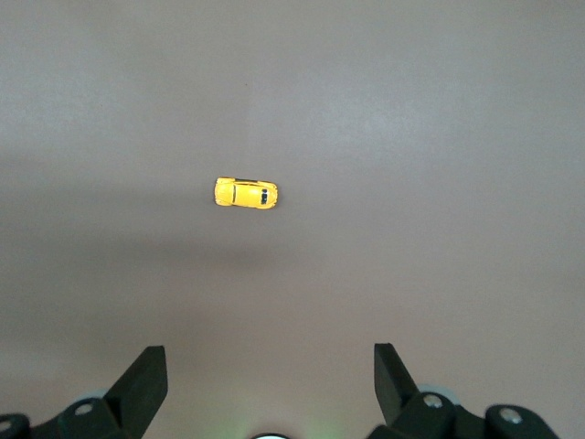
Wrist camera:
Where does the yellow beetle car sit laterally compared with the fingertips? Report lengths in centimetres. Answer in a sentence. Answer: My estimate is 4.5 cm left.
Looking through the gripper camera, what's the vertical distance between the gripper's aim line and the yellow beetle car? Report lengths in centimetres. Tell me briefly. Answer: Approximately 5.5 cm up.
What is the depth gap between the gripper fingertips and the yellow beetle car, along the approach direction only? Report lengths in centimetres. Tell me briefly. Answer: 41.7 cm or so.
